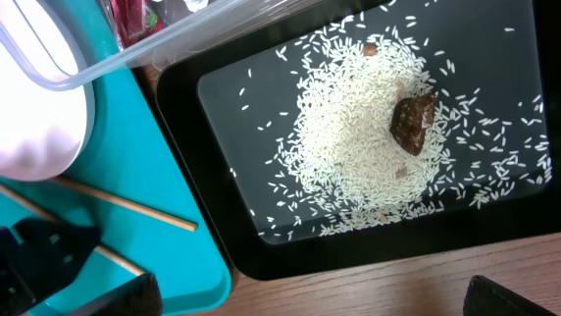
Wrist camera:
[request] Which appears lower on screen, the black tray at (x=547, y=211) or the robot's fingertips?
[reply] In the shot, the robot's fingertips appear lower than the black tray at (x=547, y=211).
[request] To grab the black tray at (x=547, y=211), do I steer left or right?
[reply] It's right for the black tray at (x=547, y=211).
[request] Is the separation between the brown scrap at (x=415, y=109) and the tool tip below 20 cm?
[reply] Yes.
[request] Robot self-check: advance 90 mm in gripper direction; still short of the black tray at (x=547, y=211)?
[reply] Yes.
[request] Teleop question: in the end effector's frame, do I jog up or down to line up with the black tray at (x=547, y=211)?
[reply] Go down.
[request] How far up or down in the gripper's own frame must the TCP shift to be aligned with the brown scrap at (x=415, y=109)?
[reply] Move the gripper 2.2 cm up.
